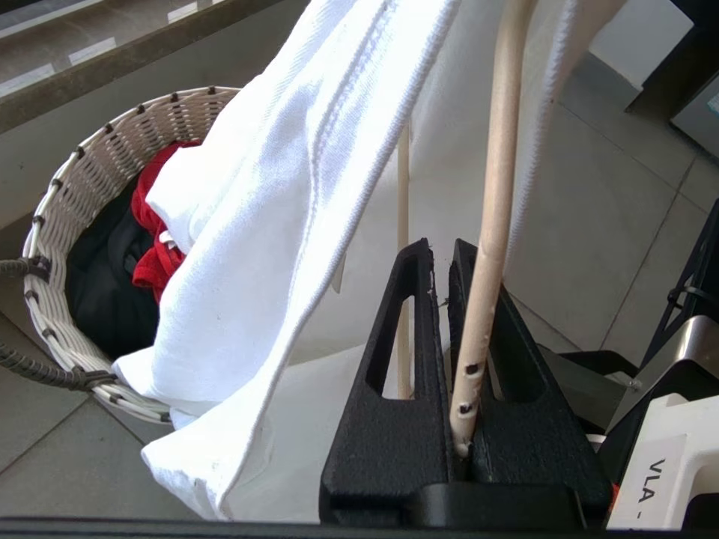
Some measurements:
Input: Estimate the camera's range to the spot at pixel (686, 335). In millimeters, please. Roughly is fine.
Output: around 392 millimeters
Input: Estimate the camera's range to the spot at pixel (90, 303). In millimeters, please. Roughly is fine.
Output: around 481 millimeters
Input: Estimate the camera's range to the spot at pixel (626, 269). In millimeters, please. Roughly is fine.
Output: around 1024 millimeters
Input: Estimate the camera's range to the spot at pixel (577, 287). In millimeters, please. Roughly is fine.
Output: around 980 millimeters
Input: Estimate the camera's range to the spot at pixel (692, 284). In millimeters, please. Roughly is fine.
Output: around 432 millimeters
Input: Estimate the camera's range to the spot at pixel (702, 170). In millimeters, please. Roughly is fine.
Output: around 1231 millimeters
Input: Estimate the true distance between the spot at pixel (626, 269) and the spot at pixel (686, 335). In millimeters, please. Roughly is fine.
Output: around 704 millimeters
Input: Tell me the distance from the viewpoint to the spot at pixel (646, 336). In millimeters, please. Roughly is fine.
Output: around 954 millimeters
